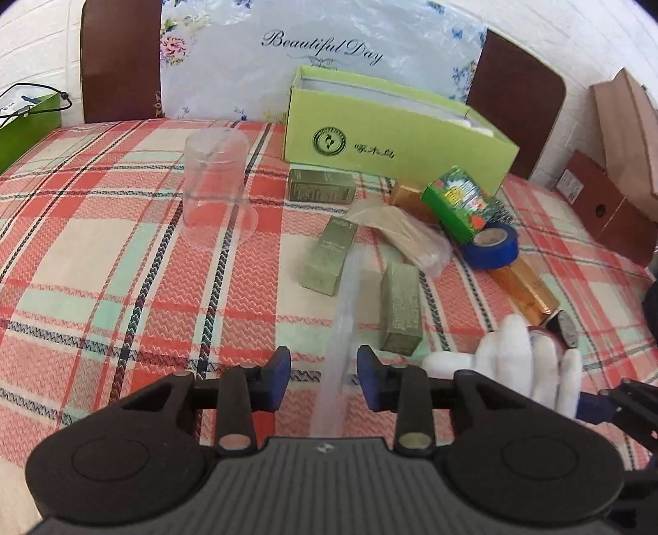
> What is the direct line distance between the lime-green box @ (348, 121) and the smaller green box @ (323, 268)?
7.0 inches
> what is distance of the lime-green box @ (348, 121) to the camera
11.3 inches
> Tell me the width of the smaller green box @ (323, 268) in the real world.
1.0 inches
> what is distance of the smaller green box @ (323, 268) to the camera
8.0 inches
